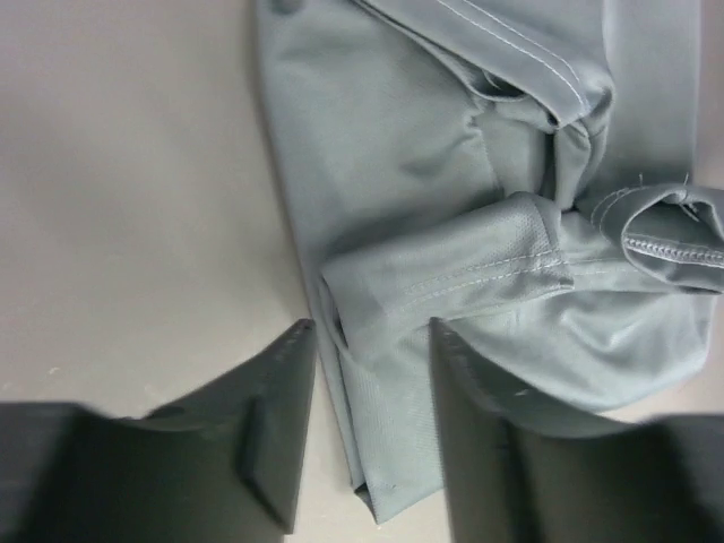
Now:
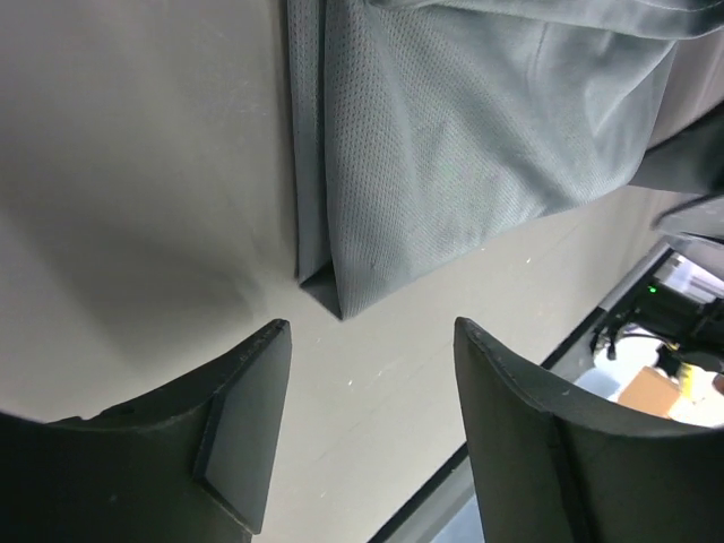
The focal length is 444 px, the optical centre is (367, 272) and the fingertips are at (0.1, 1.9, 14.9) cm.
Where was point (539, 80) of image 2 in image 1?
[524, 334]
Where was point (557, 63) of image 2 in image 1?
[541, 316]
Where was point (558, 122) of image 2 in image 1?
[557, 355]
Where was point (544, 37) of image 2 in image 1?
[521, 305]
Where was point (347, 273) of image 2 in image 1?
[376, 489]
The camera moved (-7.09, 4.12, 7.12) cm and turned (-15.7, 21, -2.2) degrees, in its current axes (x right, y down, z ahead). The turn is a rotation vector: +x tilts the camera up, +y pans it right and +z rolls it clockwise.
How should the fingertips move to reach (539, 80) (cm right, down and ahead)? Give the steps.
In image 1: (524, 334)
Lens distortion: small
Without the rotation = (524, 334) rotated by (15.7, -21, 2.2) degrees = (354, 213)
Parallax in x = 354 - 539 = -185 px
Pixels from centre = 354 - 367 = -13 px
Depth = (focal length * move right - pixels from centre * move ahead) / parallax = (444 * (-7.09) - (-13) * 7.12) / (-185) = (-3147.96 - (-92.56)) / (-185) = -3055.4 / (-185) = 16.5 cm
Right of the camera = (x - centre x) * depth / focal length = (539 - 367) * 16.5 / 444 = 6.4 cm
Down from the camera = (y - centre y) * depth / focal length = (80 - 272) * 16.5 / 444 = -7.1 cm
From the fingertips = (right, down, depth) - fingertips = (6.4, -7.1, 16.5) - (0.1, 1.9, 14.9) = (6.3, -9.0, 1.6) cm
If I closed now, would that point be between the fingertips? no
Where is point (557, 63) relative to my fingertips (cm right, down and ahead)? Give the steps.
In image 1: (541, 316)
Lens distortion: small
Without the rotation = (541, 316) rotated by (15.7, -21, 2.2) degrees = (371, 196)
Parallax in x = 371 - 557 = -186 px
Pixels from centre = 371 - 367 = 4 px
Depth = (focal length * move right - pixels from centre * move ahead) / parallax = (444 * (-7.09) - 4 * 7.12) / (-186) = (-3147.96 - 28.48) / (-186) = -3176.44 / (-186) = 17.1 cm
Right of the camera = (x - centre x) * depth / focal length = (557 - 367) * 17.1 / 444 = 7.3 cm
Down from the camera = (y - centre y) * depth / focal length = (63 - 272) * 17.1 / 444 = -8.0 cm
From the fingertips = (right, down, depth) - fingertips = (7.3, -8.0, 17.1) - (0.1, 1.9, 14.9) = (7.2, -9.9, 2.2) cm
If I closed now, would that point be between the fingertips? no
